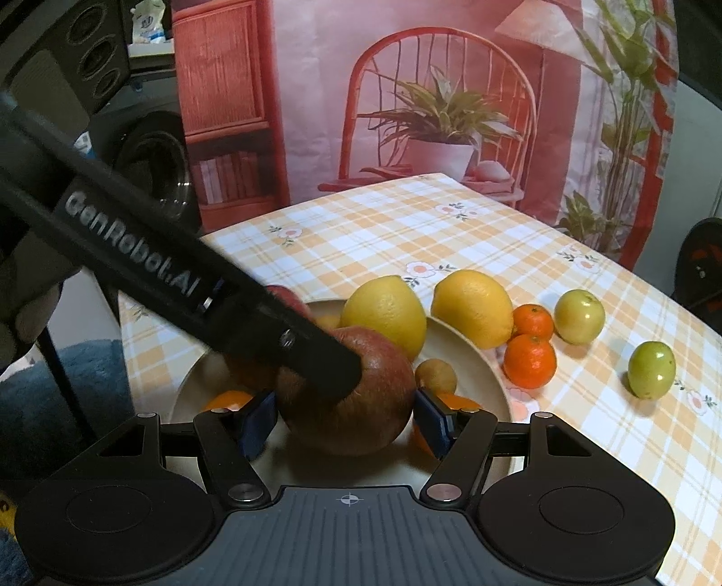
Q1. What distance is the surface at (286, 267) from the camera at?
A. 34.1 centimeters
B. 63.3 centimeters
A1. A.

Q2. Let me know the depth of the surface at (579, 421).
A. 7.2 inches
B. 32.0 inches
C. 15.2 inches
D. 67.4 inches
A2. A.

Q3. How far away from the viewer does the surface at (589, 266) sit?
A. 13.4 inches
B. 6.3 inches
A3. A.

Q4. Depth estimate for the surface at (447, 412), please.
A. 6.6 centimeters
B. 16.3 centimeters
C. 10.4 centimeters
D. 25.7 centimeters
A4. C.

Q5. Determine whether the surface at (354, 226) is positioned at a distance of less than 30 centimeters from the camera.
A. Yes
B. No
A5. B.

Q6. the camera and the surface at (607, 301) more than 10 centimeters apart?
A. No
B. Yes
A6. B.

